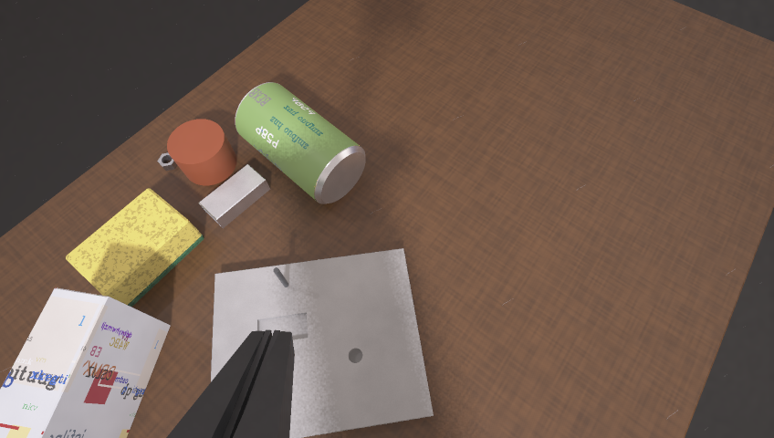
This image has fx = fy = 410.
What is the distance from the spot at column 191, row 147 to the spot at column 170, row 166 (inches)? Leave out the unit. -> 2
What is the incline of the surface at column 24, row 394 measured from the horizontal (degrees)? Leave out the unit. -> 0
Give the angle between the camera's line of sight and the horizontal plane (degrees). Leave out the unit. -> 63
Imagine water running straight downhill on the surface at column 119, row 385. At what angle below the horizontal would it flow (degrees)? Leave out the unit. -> 90
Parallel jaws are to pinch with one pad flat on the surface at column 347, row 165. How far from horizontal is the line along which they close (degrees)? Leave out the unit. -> 0
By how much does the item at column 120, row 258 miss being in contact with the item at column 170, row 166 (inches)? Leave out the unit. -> 2
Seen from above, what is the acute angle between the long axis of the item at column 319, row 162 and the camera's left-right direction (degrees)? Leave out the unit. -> 42
